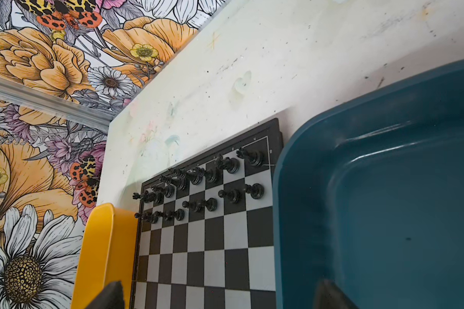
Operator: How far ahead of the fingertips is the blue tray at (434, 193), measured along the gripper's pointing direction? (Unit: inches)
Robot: Roughly 3.3 in.
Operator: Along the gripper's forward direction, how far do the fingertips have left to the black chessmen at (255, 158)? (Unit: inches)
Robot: Approx. 7.3 in.
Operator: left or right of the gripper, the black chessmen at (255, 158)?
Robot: I'm going with right.
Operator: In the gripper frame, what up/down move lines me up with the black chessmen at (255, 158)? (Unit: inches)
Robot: Move 1.9 in down.
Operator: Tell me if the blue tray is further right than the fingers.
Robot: Yes
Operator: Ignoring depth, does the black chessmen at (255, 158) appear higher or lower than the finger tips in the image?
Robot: In the image, the black chessmen at (255, 158) appears higher than the finger tips.
